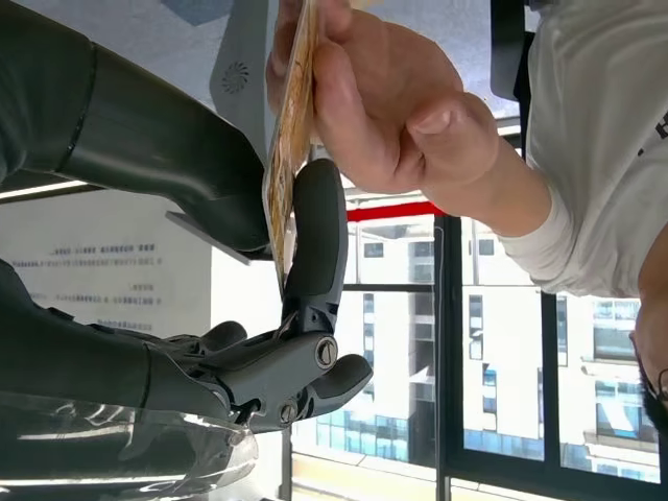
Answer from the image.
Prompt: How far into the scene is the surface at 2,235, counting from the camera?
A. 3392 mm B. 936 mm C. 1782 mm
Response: A. 3392 mm

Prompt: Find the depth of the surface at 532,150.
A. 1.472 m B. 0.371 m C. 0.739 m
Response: C. 0.739 m

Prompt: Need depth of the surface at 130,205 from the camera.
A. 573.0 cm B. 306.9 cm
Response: B. 306.9 cm

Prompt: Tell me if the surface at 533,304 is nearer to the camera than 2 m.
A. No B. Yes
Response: A. No

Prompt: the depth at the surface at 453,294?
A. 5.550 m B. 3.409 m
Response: B. 3.409 m

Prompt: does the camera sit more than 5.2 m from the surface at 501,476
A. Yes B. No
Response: B. No

